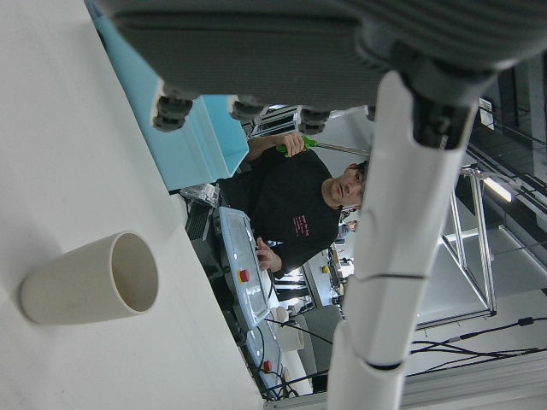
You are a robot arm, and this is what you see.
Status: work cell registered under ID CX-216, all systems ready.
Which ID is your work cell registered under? The work cell is registered under ID CX-216.
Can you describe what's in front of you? A tilted view shows a cream-coloured cup and a light blue bin on a white table, with a person in dark clothing behind it and a white and grey robot arm in a cluttered workspace.
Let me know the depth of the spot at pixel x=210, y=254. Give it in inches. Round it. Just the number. 35
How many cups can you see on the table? One.
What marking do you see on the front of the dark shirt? There is small pinkish-red lettering on the chest.
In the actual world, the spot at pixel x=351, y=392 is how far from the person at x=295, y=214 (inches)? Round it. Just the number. 61
